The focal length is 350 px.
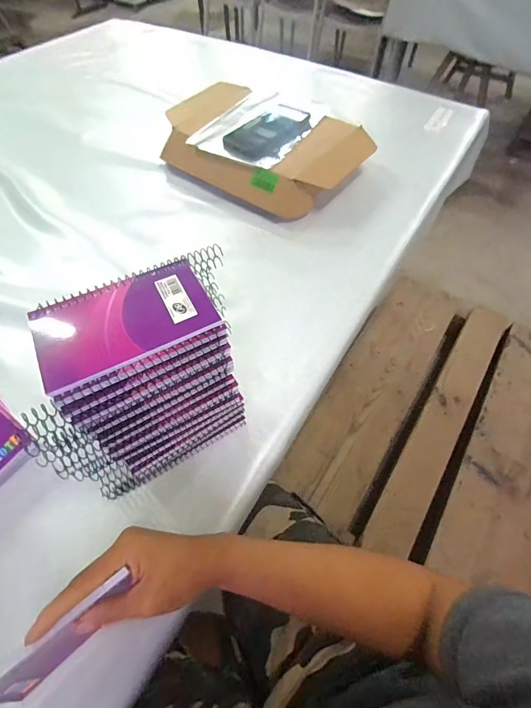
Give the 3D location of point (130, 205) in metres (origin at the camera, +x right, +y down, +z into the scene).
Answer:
(-0.256, -0.281, 0.665)

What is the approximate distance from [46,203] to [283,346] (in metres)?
0.544

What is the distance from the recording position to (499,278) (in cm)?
152.7

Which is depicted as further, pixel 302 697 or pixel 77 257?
pixel 77 257

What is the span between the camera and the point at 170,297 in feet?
0.917

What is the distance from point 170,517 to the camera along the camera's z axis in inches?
14.32

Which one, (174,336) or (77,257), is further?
(77,257)

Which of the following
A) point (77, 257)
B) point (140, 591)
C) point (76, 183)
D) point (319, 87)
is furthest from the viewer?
point (319, 87)

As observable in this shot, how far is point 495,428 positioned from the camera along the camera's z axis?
3.471 ft

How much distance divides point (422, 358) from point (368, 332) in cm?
20.3

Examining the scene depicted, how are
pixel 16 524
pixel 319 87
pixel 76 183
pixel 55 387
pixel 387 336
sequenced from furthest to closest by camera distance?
pixel 387 336, pixel 319 87, pixel 76 183, pixel 16 524, pixel 55 387

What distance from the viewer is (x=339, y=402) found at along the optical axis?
3.604 ft

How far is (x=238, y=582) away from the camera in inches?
11.80

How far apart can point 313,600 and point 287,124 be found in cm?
73.6

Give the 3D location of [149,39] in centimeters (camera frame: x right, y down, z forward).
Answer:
(-32.3, -87.6, 97.6)

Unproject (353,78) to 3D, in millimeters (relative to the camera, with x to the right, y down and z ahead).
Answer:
(235, -739, 941)

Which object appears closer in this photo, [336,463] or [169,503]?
[169,503]

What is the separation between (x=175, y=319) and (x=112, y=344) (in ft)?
0.160

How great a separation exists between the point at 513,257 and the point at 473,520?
4.785 ft

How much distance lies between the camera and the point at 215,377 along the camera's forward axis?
313 millimetres

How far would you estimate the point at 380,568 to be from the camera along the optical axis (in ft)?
1.000

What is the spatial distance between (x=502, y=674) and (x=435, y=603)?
7.8cm

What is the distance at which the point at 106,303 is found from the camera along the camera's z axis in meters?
0.276
